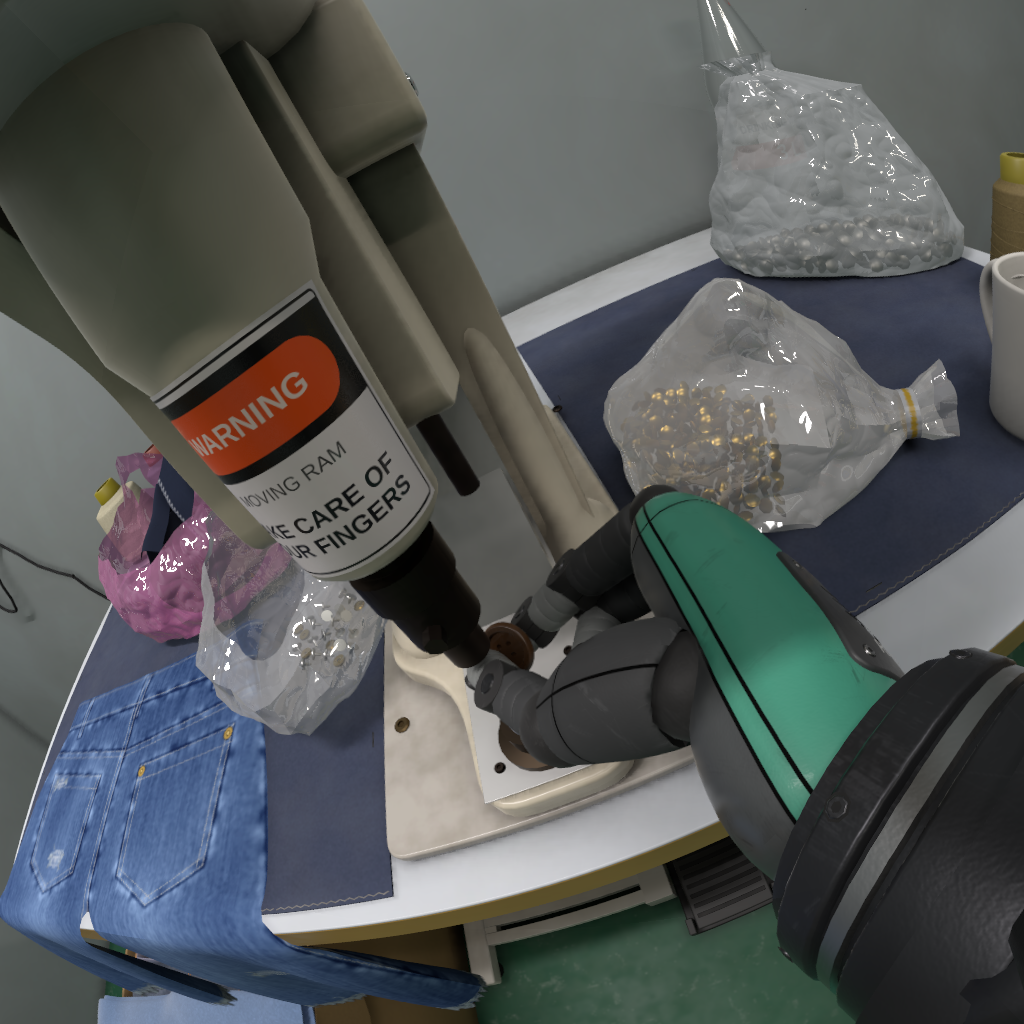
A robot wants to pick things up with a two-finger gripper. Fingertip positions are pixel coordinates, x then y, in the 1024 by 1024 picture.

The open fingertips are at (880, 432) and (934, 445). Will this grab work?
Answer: Yes

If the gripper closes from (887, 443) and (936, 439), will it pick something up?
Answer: Yes

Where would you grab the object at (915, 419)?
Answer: [[885, 436], [932, 430]]

